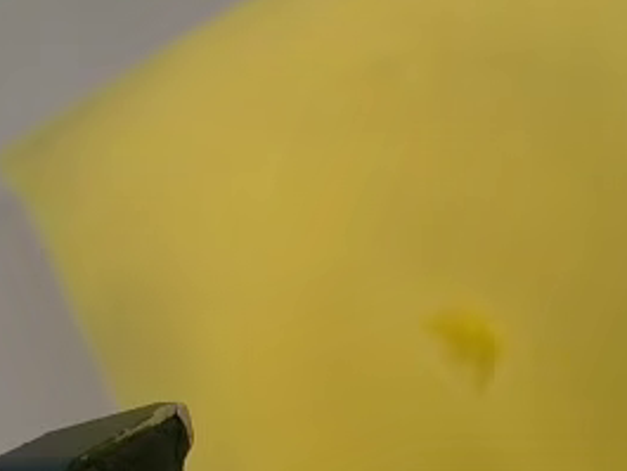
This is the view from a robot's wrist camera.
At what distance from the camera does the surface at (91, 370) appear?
Around 25.9 cm.
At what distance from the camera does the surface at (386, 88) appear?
Around 27.6 cm.
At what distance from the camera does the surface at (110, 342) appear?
Around 25.3 cm.
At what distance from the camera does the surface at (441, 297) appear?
Around 21.2 cm.
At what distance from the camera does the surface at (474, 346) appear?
Around 19.8 cm.
